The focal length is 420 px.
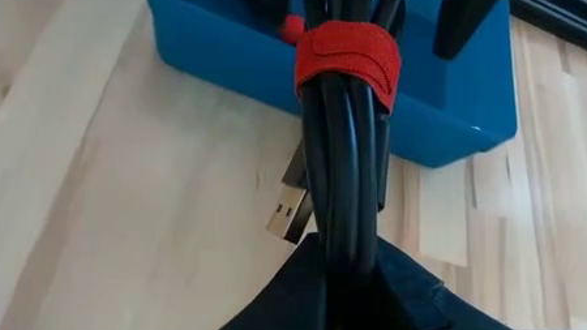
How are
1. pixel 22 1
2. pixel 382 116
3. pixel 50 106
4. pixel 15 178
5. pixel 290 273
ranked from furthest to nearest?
pixel 22 1, pixel 50 106, pixel 15 178, pixel 382 116, pixel 290 273

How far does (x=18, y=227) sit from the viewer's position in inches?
8.74

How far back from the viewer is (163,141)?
0.882 feet

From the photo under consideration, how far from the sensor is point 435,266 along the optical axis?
11.73 inches

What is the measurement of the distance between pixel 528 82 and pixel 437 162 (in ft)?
0.619

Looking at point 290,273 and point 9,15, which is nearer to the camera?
point 290,273

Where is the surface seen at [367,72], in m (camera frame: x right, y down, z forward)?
(0.017, -0.022, 0.099)

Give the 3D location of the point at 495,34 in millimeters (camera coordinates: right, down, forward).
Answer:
(165, -107, 344)

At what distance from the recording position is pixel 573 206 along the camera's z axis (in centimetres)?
37.4

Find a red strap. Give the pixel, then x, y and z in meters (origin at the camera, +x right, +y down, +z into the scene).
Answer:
[347, 59], at (0.013, -0.025, 0.100)

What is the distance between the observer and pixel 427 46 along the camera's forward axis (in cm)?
39.4

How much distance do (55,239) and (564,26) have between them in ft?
1.779

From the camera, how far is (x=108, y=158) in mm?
253

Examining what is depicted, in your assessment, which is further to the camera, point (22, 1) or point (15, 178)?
point (22, 1)

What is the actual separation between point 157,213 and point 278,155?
88 millimetres

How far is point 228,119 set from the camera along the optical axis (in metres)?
0.290

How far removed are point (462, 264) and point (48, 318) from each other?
26.4cm

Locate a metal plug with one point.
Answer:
(288, 215)

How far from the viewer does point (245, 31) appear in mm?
231
